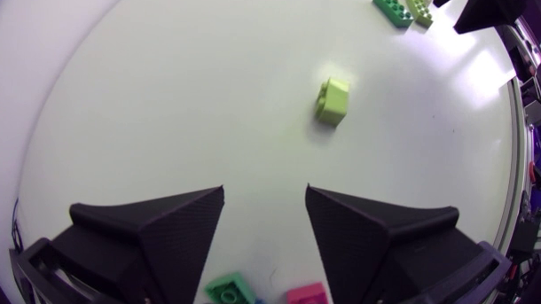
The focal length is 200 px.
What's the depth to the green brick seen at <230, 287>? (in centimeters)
Approximately 13.9cm.

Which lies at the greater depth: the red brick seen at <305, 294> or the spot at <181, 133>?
The spot at <181, 133>, it's more distant.

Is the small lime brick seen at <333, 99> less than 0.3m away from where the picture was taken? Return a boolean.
True

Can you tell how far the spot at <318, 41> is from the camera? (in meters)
Approximately 0.200m.

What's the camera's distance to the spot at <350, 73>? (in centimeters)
19.0cm from the camera.

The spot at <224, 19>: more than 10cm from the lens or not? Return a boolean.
True

